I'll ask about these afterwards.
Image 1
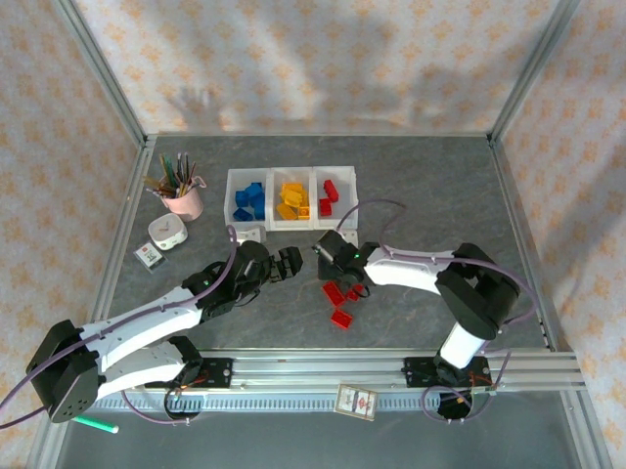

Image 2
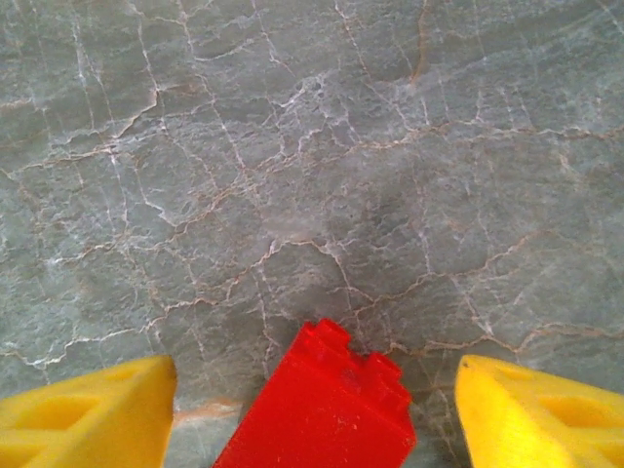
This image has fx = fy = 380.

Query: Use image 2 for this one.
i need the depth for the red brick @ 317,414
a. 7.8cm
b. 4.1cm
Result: a. 7.8cm
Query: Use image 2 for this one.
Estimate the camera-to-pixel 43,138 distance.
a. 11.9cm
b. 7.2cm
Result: a. 11.9cm
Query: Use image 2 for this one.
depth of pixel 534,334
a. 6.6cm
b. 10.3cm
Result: b. 10.3cm
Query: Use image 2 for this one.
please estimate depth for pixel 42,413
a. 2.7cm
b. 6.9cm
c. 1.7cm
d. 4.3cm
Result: b. 6.9cm
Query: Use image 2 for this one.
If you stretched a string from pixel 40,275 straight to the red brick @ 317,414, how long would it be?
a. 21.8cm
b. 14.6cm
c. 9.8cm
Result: c. 9.8cm
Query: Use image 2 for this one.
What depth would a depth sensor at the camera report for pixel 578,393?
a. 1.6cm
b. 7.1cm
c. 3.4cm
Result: b. 7.1cm
